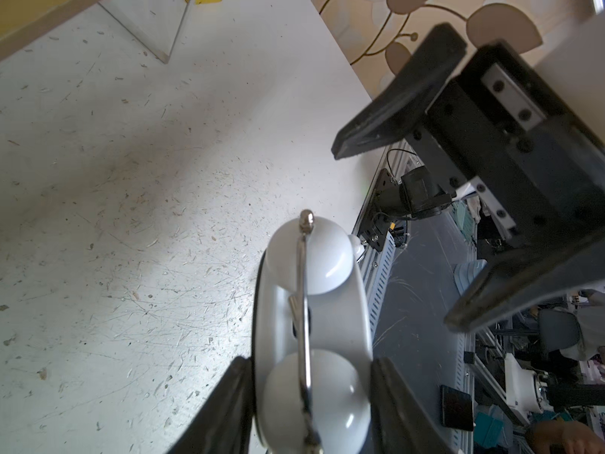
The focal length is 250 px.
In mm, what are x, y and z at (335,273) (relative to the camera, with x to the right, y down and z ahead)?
(12, 15, 90)

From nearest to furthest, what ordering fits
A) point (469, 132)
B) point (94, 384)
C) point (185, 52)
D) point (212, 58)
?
point (469, 132), point (94, 384), point (185, 52), point (212, 58)

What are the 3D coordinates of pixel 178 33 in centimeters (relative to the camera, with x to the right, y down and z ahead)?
(-15.9, -23.3, 33.1)

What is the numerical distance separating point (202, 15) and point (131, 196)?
273 mm

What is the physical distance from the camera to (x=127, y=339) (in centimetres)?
23.8

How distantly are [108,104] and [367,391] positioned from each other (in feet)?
1.09

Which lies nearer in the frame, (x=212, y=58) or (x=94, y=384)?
(x=94, y=384)

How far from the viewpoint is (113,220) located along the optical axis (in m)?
0.25

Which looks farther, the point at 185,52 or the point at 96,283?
the point at 185,52

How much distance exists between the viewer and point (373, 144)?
162mm

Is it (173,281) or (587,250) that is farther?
(173,281)

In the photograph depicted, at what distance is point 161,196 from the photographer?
11.06 inches

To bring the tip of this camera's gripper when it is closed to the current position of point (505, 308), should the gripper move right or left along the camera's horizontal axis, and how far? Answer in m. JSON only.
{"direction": "right", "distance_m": 0.088}

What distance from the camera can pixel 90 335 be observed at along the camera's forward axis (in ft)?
0.73

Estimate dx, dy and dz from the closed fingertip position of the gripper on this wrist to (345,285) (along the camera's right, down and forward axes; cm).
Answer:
(1.2, -2.9, 0.0)

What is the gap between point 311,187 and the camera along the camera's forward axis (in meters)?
0.43

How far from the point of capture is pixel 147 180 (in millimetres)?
276

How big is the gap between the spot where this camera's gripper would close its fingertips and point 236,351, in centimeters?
23.3

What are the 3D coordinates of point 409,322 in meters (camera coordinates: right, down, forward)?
(0.230, 0.192, 0.534)

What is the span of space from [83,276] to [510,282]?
0.31 meters

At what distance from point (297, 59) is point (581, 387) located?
3.797 feet

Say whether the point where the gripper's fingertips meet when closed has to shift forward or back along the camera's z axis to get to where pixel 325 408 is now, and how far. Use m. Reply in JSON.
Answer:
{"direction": "back", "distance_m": 0.021}

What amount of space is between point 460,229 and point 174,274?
903mm

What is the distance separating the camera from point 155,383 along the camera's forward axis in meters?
0.24

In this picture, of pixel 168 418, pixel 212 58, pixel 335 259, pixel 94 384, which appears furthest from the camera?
pixel 212 58

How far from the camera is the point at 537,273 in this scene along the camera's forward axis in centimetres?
10.7

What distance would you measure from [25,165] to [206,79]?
0.21 m
